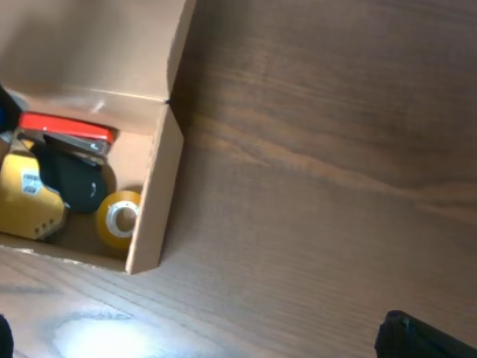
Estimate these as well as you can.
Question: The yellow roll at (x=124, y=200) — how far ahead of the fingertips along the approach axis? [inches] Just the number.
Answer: 10.3

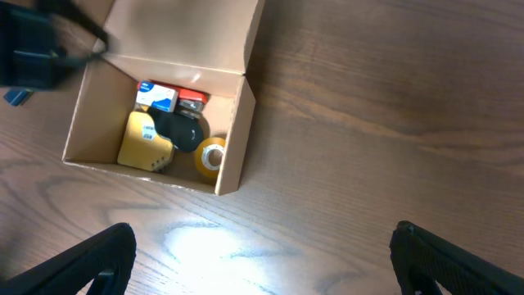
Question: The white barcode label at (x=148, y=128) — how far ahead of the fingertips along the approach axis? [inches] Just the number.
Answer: 11.3

